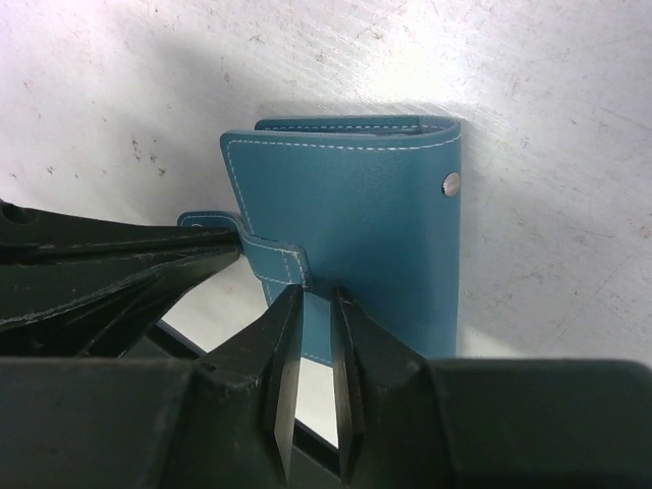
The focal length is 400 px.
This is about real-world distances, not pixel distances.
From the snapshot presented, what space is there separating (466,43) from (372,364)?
8.6cm

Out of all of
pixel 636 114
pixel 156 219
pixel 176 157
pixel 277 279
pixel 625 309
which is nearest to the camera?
pixel 636 114

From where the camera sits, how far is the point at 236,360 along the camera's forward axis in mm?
78

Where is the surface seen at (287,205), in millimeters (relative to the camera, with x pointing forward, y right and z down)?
(135, -12, -13)

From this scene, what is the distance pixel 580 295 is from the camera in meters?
0.122

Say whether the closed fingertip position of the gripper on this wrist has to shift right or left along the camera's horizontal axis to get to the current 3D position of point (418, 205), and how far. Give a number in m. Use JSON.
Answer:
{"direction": "right", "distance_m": 0.029}

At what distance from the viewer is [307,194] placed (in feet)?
0.419

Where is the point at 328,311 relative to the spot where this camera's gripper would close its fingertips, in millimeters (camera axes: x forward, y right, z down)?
(7, 5, 8)

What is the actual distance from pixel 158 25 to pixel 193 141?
0.044 metres

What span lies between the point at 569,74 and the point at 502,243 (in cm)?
5.1

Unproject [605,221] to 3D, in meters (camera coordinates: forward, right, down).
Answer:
(0.109, 0.077, -0.006)

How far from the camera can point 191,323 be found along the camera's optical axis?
24.7cm

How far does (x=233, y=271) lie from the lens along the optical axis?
0.654 feet

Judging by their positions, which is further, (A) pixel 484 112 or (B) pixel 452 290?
(B) pixel 452 290

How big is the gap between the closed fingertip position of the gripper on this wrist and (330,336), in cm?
2.3

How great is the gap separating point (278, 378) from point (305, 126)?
0.302 ft

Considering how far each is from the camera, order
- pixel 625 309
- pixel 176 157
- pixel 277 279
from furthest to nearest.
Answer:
pixel 176 157, pixel 277 279, pixel 625 309

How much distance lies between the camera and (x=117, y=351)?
0.165 meters

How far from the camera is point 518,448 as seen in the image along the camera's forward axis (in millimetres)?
29

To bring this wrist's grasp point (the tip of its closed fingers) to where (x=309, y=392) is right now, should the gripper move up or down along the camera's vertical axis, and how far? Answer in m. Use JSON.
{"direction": "down", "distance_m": 0.063}

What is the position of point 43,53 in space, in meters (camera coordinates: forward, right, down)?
(0.189, -0.134, -0.091)

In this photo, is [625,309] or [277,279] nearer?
[625,309]

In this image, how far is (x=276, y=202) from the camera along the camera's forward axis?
0.448 feet

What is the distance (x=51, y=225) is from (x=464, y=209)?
134 mm

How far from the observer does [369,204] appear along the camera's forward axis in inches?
4.64

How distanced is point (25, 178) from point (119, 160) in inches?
4.27

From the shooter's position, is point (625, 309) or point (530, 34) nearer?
point (530, 34)
